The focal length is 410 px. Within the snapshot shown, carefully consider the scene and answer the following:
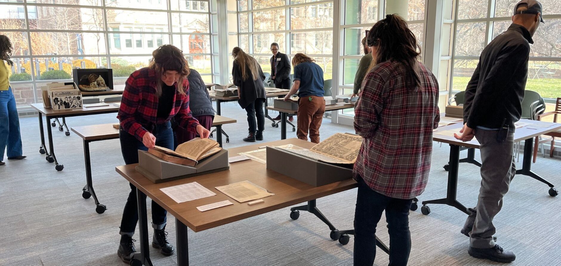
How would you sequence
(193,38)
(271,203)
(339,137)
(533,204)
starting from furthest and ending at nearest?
(193,38)
(533,204)
(339,137)
(271,203)

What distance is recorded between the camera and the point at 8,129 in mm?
5250

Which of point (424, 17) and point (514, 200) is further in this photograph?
point (424, 17)

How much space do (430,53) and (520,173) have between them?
262 cm

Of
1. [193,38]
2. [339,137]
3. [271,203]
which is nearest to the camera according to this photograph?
[271,203]

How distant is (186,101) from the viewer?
2.69m

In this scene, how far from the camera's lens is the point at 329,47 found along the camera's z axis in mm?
8539

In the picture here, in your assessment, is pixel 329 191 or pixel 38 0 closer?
pixel 329 191

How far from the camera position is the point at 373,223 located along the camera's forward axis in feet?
6.67

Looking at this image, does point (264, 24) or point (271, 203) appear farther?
point (264, 24)

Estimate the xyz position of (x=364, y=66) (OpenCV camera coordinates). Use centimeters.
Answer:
(104, -82, 516)

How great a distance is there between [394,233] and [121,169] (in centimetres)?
150

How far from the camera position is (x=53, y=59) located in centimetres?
960

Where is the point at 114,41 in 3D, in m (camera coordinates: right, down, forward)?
(-4.08, -2.25, 10.20)

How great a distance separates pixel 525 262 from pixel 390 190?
1.46 metres

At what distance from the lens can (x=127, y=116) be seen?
7.99 feet

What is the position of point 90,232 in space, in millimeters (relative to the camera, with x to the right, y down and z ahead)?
(-1464, 766, 3201)

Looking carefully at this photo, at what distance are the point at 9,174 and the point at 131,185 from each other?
3161 mm

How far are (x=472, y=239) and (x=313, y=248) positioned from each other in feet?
3.51

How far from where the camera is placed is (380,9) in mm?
7039

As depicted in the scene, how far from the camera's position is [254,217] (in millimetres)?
3568

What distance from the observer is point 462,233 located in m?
3.12

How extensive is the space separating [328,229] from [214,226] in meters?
1.79
